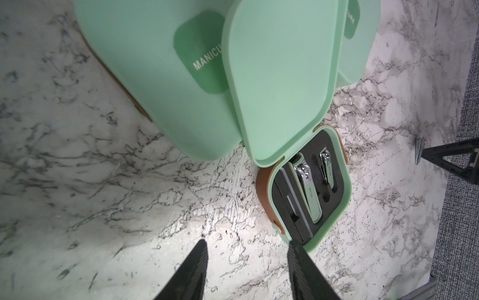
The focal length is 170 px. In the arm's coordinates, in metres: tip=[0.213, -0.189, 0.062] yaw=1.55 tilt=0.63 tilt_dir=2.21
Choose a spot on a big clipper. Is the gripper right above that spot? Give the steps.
Big clipper: at (309, 192)
Going straight down, the gripper lands at: (212, 211)
Offset right in the image ≈ 0.098 m
Offset up in the image ≈ 0.004 m
Image right, in the arm's axes = (cos(yaw), sin(yaw)) = (cos(1.55), sin(1.55)) = (0.021, 1.000)
Image up, in the arm's axes = (-sin(yaw), cos(yaw)) = (-1.000, 0.021)
Move = offset right × image right + offset up × image up = 0.098 × (0.021, 1.000) + 0.004 × (-1.000, 0.021) = (-0.002, 0.098) m
New position = tip + move = (0.213, -0.189) + (-0.002, 0.098) = (0.211, -0.091) m
Distance to move = √((-0.002)² + 0.098²) = 0.098 m
Lined up (within 0.02 m)? 0.098 ≥ 0.02, so no
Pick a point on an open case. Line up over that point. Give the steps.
Open case: at (345, 192)
Going straight down, the gripper lands at: (212, 211)
Offset right in the image ≈ 0.160 m
Offset up in the image ≈ -0.006 m, after correcting for the viewing angle (in raw pixels, the point is above the landing spot)
Image right, in the arm's axes = (cos(yaw), sin(yaw)) = (cos(1.55), sin(1.55)) = (0.021, 1.000)
Image up, in the arm's axes = (-sin(yaw), cos(yaw)) = (-1.000, 0.021)
Move = offset right × image right + offset up × image up = 0.160 × (0.021, 1.000) + (-0.006) × (-1.000, 0.021) = (0.009, 0.160) m
New position = tip + move = (0.213, -0.189) + (0.009, 0.160) = (0.222, -0.029) m
Distance to move = √(0.009² + 0.160²) = 0.160 m
Lined up before the move (within 0.02 m)? 0.160 ≥ 0.02, so no
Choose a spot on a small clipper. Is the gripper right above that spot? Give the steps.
Small clipper: at (327, 168)
Going straight down, the gripper lands at: (212, 211)
Offset right in the image ≈ 0.127 m
Offset up in the image ≈ 0.025 m
Image right, in the arm's axes = (cos(yaw), sin(yaw)) = (cos(1.55), sin(1.55)) = (0.021, 1.000)
Image up, in the arm's axes = (-sin(yaw), cos(yaw)) = (-1.000, 0.021)
Move = offset right × image right + offset up × image up = 0.127 × (0.021, 1.000) + 0.025 × (-1.000, 0.021) = (-0.022, 0.128) m
New position = tip + move = (0.213, -0.189) + (-0.022, 0.128) = (0.191, -0.061) m
Distance to move = √((-0.022)² + 0.128²) = 0.130 m
Lined up (within 0.02 m)? 0.130 ≥ 0.02, so no
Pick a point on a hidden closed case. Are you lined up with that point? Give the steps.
Hidden closed case: at (145, 65)
Going straight down, the gripper lands at: (212, 211)
Offset right in the image ≈ -0.044 m
Offset up in the image ≈ 0.093 m
Image right, in the arm's axes = (cos(yaw), sin(yaw)) = (cos(1.55), sin(1.55)) = (0.021, 1.000)
Image up, in the arm's axes = (-sin(yaw), cos(yaw)) = (-1.000, 0.021)
Move = offset right × image right + offset up × image up = -0.044 × (0.021, 1.000) + 0.093 × (-1.000, 0.021) = (-0.094, -0.042) m
New position = tip + move = (0.213, -0.189) + (-0.094, -0.042) = (0.119, -0.231) m
Distance to move = √((-0.094)² + (-0.042)²) = 0.103 m
Lined up (within 0.02 m)? 0.103 ≥ 0.02, so no
